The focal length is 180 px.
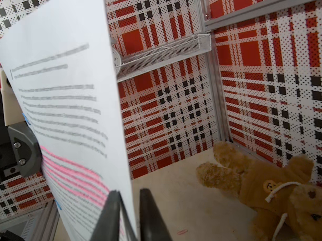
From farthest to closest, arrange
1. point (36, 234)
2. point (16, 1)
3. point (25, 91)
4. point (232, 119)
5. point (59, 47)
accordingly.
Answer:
point (232, 119), point (36, 234), point (16, 1), point (25, 91), point (59, 47)

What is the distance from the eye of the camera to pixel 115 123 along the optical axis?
70 mm

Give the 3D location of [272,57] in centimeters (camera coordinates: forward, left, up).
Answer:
(53.4, -29.5, 16.4)

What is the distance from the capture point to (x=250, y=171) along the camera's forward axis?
524 mm

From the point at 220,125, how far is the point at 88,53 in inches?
32.29

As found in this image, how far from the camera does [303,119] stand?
538 millimetres

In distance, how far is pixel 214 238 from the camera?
1.588ft

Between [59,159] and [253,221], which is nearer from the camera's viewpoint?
[59,159]

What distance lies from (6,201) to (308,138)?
102.6 cm

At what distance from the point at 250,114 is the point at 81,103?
2.304 ft

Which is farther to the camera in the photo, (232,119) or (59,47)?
(232,119)

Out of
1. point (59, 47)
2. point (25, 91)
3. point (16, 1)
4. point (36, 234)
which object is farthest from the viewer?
point (36, 234)

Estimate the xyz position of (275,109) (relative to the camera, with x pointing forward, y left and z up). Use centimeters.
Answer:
(59.9, -32.9, 3.5)

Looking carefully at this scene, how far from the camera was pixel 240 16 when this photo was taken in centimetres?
53.3

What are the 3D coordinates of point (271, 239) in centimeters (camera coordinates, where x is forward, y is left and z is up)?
(46.2, -23.1, -23.9)

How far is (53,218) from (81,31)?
744 millimetres

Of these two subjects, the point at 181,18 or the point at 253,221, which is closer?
the point at 253,221

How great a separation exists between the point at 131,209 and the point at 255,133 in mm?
720

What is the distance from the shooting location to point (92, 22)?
62 millimetres

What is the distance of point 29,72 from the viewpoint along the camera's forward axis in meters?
0.119

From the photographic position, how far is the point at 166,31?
2.192 feet

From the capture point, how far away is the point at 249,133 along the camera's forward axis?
2.444ft

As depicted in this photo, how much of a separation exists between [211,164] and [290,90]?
0.274m
